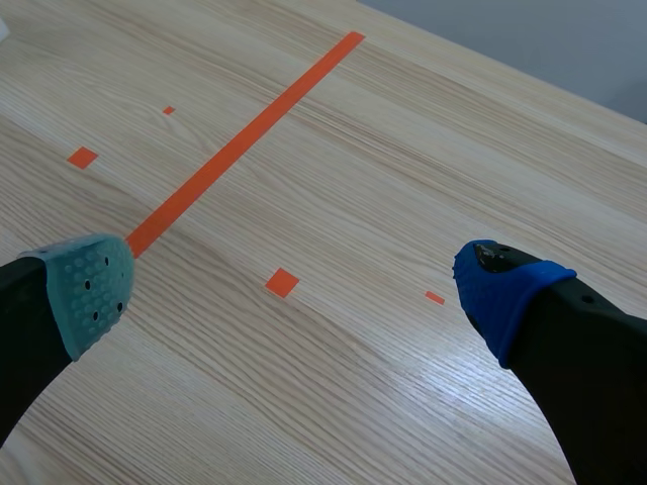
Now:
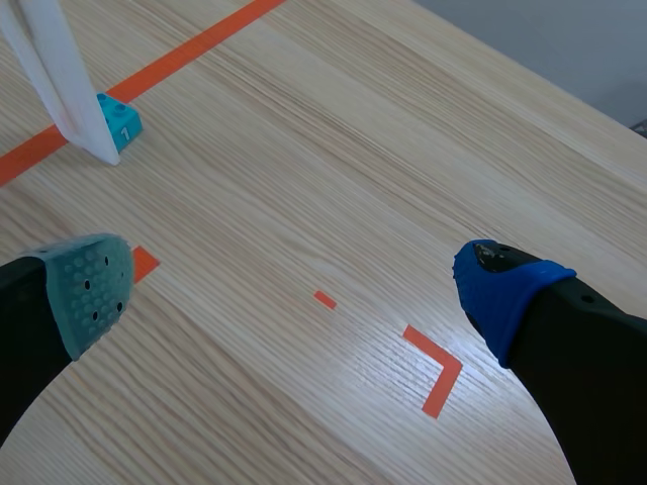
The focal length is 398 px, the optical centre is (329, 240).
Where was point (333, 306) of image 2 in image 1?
[442, 302]
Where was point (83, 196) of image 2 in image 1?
[227, 232]
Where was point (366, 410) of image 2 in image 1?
[486, 383]
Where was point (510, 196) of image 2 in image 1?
[566, 199]
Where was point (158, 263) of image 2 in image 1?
[298, 280]
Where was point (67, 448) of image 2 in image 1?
[262, 429]
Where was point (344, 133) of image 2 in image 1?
[420, 161]
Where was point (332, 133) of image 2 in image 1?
[410, 162]
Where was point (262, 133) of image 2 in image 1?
[355, 168]
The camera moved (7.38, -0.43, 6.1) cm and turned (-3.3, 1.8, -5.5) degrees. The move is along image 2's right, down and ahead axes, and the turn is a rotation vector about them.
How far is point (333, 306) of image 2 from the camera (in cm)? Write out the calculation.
Same point in image 1: (442, 302)
Lens distortion: small
With the camera's turn undone = (442, 302) rotated by (3.3, -1.8, 5.5) degrees = (423, 288)
Shift in x = 423 − 333 = 90 px
Pixels from centre = 423 − 329 = 94 px
Depth = (focal length × move right − pixels from centre × move ahead) / shift = (398 × 7.38 − 94 × 6.1) / 90 = (2937.24 − 573.4) / 90 = 2363.84 / 90 = 26.3 cm
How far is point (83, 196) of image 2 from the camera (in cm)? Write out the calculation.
Same point in image 1: (227, 232)
Lens distortion: small
With the camera's turn undone = (227, 232) rotated by (3.3, -1.8, 5.5) degrees = (216, 198)
Shift in x = 216 − 83 = 133 px
Pixels from centre = 216 − 329 = -113 px
Depth = (focal length × move right − pixels from centre × move ahead) / shift = (398 × 7.38 − (-113) × 6.1) / 133 = (2937.24 − (-689.3)) / 133 = 3626.54 / 133 = 27.3 cm
